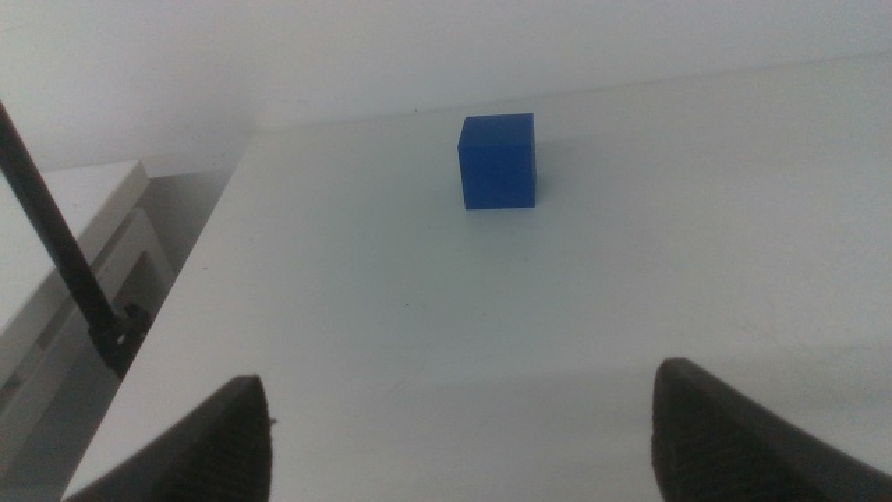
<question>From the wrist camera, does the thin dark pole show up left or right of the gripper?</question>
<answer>left</answer>
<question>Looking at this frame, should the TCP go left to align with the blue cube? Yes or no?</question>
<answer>no</answer>
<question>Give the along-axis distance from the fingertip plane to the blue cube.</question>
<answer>302 mm</answer>
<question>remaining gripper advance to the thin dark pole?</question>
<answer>288 mm</answer>
